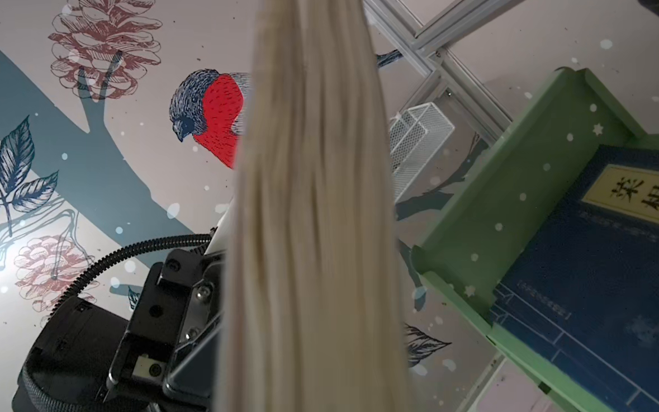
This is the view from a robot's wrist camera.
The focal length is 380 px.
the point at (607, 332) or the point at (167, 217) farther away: The point at (167, 217)
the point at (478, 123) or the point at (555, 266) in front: The point at (555, 266)
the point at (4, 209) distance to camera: 520 mm
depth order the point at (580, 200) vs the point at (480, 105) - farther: The point at (480, 105)
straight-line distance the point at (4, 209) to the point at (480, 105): 768 mm
